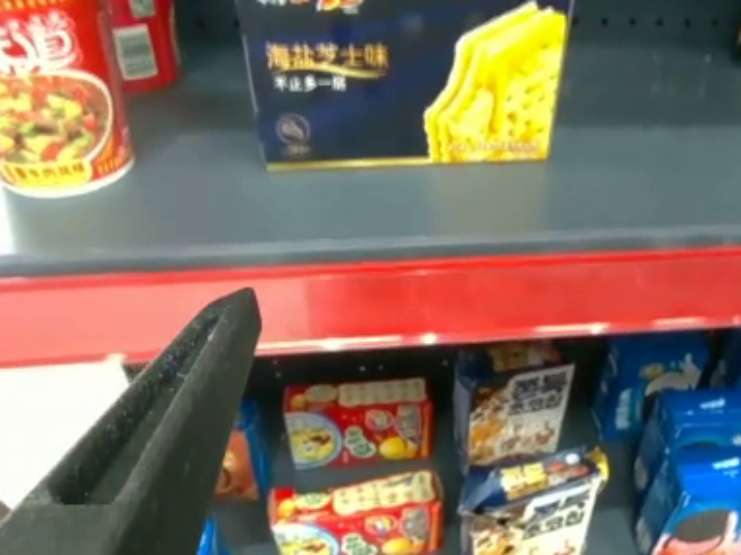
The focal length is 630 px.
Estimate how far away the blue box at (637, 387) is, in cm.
67.5
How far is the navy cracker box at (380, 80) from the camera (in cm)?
31.5
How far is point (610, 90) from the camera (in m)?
0.432
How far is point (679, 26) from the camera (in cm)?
50.7
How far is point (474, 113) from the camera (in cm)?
33.1
